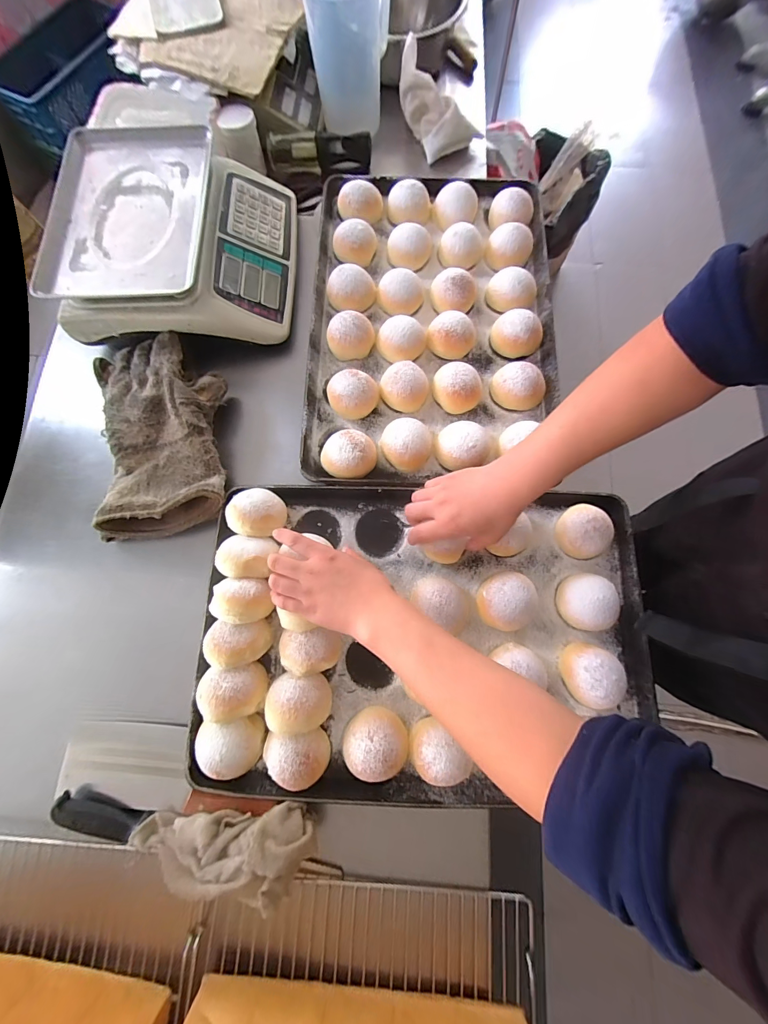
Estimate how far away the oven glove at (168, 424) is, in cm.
54.7
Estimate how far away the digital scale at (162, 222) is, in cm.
60.2
